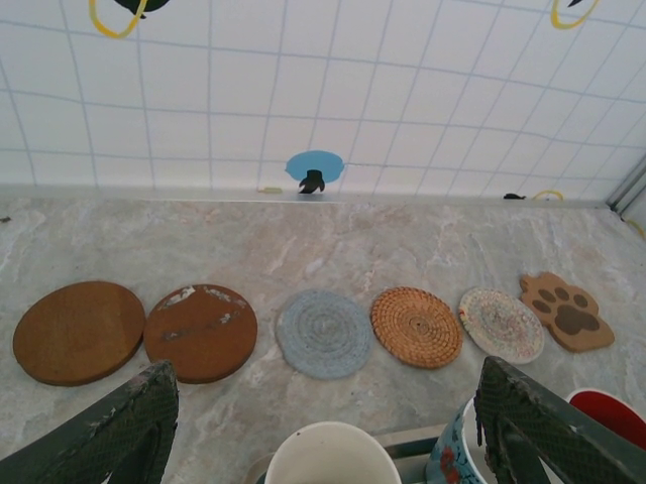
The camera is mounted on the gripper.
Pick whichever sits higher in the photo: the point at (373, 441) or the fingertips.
In the photo, the fingertips appear higher than the point at (373, 441).
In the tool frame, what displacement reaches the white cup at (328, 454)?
The gripper should go 0.1 inches to the right, 7.0 inches down and 4.1 inches forward.
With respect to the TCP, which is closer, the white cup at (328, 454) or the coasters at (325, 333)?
Go with the white cup.
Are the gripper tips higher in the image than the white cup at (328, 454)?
Yes.
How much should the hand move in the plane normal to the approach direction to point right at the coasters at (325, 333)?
The sideways and vertical offset from the gripper's axis to the coasters at (325, 333) is 0.1 inches to the right and 8.1 inches down.
